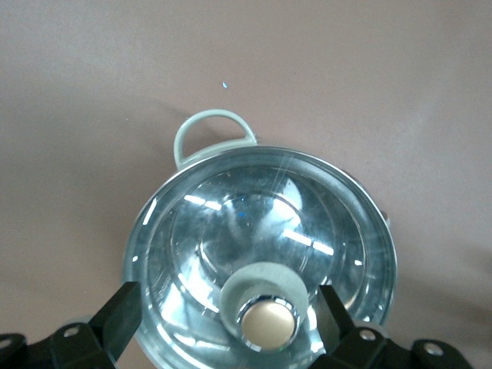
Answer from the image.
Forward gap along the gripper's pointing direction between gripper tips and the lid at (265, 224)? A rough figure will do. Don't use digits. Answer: nineteen centimetres
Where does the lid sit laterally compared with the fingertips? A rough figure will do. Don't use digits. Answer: right: three centimetres
